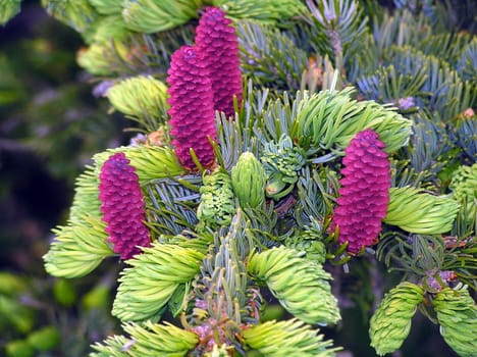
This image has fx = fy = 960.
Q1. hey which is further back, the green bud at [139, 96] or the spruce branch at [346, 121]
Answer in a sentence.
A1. Comparing how far the green bud at [139, 96] and the spruce branch at [346, 121] are from the camera, the farther is the green bud.

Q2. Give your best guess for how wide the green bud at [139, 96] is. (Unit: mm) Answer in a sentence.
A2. The green bud at [139, 96] measures 19 millimeters across.

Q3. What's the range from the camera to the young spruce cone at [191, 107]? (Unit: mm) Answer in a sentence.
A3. The distance from the camera to the young spruce cone at [191, 107] comes out to 384 millimeters.

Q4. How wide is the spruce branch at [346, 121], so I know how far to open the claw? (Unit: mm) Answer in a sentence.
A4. The width of the spruce branch at [346, 121] is 26 millimeters.

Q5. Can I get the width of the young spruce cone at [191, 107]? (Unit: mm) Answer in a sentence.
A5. The young spruce cone at [191, 107] has a width of 18 millimeters.

